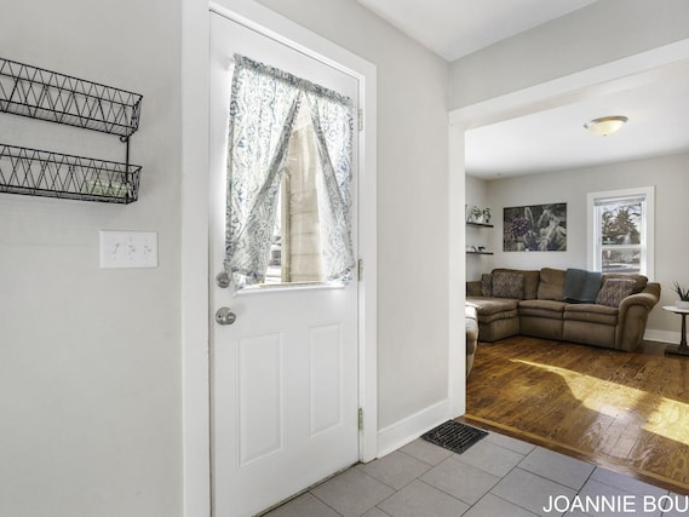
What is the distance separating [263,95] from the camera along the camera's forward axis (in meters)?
1.72

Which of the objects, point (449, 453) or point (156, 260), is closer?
point (156, 260)

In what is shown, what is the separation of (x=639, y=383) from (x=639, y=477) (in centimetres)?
189

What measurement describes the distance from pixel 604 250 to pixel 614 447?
4277mm

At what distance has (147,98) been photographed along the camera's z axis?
4.62ft

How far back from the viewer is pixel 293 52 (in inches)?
72.8

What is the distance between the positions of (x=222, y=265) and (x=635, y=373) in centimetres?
409

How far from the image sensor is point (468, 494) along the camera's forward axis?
1.86m

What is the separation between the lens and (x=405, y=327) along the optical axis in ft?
7.87

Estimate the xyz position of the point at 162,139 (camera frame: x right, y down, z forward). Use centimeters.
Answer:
(-64, -42, 144)

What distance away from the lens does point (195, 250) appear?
59.5 inches

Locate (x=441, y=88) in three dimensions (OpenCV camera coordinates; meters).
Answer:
(0.65, -1.13, 2.66)

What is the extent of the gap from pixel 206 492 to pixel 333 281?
1031mm

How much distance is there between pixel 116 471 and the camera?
136 centimetres

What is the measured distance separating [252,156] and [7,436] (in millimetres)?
1200

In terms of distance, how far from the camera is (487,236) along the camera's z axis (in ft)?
22.6

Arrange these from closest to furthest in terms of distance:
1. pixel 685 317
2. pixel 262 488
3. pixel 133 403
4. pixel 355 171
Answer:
pixel 133 403 < pixel 262 488 < pixel 355 171 < pixel 685 317

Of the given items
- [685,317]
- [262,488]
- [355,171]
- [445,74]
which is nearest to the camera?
[262,488]

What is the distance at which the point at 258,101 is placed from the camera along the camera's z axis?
170 centimetres

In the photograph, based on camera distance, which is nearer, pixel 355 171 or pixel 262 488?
pixel 262 488

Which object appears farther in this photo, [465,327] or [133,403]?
[465,327]

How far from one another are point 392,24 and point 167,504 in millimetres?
2533

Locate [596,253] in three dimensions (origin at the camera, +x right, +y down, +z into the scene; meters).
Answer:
(3.69, -0.07, 5.79)
